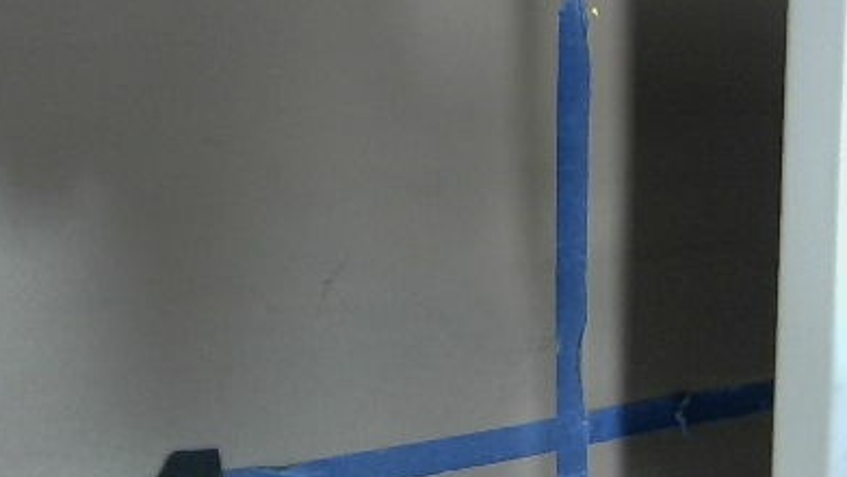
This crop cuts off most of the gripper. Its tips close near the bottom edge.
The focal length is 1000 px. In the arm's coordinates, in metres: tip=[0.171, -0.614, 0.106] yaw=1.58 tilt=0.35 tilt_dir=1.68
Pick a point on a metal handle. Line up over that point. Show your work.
Metal handle: pixel (828, 191)
Where the gripper would land: (347, 293)
Error right in the picture ≈ 0.032 m
Error up in the picture ≈ 0.047 m
Picture right, in the arm's axes = (cos(yaw), sin(yaw)) = (cos(1.58), sin(1.58)) = (-0.009, 1.000)
Picture up, in the arm's axes = (-sin(yaw), cos(yaw)) = (-1.000, -0.009)
Move = error right × picture right + error up × picture up = 0.032 × (-0.009, 1.000) + 0.047 × (-1.000, -0.009) = (-0.047, 0.032) m
New position = tip + move = (0.171, -0.614) + (-0.047, 0.032) = (0.124, -0.582) m
Length of the move = √((-0.047)² + 0.032²) = 0.057 m
Already lined up (within 0.02 m)? 0.057 ≥ 0.02, so no
